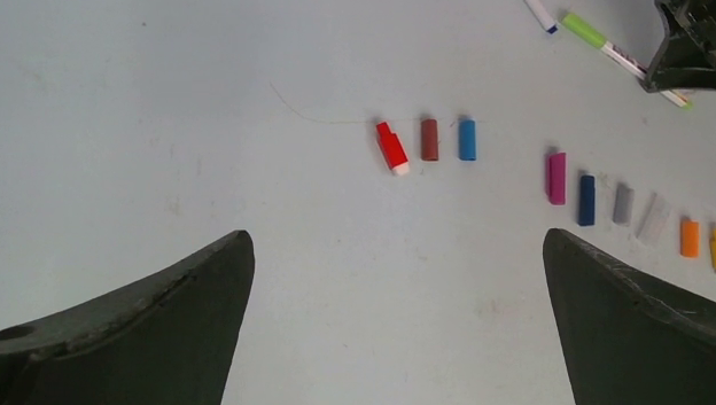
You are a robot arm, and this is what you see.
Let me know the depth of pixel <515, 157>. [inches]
Roughly 15.0 in from the viewpoint.
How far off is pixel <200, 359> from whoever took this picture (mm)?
It's 114 mm away.
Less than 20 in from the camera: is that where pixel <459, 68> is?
Yes
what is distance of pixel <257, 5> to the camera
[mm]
Looks like 363 mm.
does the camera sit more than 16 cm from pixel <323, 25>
Yes
